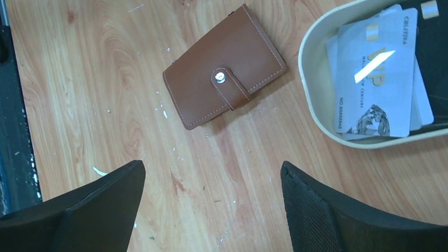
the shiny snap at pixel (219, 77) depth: 24.1 cm
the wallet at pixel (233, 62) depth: 24.2 cm
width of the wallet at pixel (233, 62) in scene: 10.3 cm
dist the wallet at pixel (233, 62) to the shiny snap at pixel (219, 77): 1.8 cm
